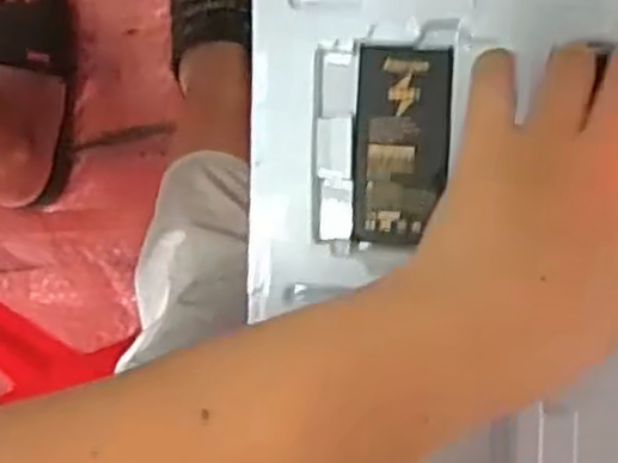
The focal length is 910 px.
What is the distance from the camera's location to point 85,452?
23.6 cm

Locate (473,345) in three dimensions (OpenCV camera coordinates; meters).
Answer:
(0.049, 0.034, 0.271)

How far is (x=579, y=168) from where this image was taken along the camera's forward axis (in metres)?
0.290

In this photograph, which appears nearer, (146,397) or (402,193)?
(146,397)

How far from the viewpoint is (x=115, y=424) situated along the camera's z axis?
240 millimetres

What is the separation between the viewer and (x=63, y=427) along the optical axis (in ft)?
0.775

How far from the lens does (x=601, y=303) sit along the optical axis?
11.11 inches

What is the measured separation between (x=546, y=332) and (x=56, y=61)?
2.593 feet

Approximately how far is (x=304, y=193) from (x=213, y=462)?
146 mm

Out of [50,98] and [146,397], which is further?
[50,98]

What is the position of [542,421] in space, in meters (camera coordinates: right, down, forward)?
(0.093, 0.076, 0.359)

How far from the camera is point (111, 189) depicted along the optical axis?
96.0cm

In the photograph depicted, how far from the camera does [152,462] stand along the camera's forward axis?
0.786 ft

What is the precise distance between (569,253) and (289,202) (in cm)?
12.5

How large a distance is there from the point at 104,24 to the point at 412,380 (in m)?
0.777

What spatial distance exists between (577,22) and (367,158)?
0.325 feet

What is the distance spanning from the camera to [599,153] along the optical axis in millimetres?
291

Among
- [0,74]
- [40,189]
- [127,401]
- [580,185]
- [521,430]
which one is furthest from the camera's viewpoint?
[40,189]

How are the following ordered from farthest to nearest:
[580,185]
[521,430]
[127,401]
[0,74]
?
[0,74] → [521,430] → [580,185] → [127,401]

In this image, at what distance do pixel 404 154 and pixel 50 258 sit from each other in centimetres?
66.9

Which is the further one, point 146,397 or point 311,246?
point 311,246

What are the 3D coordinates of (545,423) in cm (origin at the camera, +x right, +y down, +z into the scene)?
(9.6, 7.8, 36.4)

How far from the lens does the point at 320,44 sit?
1.199 feet
